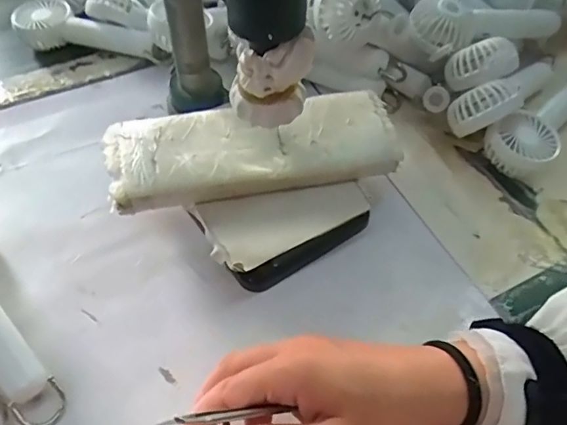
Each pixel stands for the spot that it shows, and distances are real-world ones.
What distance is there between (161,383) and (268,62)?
0.213m

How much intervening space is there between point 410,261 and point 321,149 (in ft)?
0.360

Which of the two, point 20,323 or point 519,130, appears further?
point 519,130

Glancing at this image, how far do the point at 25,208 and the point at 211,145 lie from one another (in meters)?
0.162

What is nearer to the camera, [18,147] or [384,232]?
[384,232]

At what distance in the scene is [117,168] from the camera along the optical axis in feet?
1.190

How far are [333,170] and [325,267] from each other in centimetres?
7.3

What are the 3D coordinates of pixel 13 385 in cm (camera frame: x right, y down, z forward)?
(-16.2, 10.4, 30.5)

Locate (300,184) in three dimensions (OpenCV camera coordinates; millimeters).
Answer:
(13, -21, 378)

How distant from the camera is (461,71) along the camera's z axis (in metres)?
0.424

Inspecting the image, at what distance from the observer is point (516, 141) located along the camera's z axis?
422 mm

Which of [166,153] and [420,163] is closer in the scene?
[166,153]

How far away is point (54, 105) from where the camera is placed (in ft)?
1.544

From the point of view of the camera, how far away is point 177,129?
38.2 cm

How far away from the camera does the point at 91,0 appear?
19.49 inches

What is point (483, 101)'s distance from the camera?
15.98 inches

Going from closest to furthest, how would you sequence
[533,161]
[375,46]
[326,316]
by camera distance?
1. [326,316]
2. [533,161]
3. [375,46]

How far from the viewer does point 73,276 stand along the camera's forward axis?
0.374 m

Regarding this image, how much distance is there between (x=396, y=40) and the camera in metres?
0.451

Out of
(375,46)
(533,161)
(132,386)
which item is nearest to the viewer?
(132,386)

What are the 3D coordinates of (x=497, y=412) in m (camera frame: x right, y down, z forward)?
(0.108, 0.101, 0.256)

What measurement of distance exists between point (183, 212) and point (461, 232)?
0.220 metres

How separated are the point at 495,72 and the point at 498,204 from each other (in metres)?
0.107
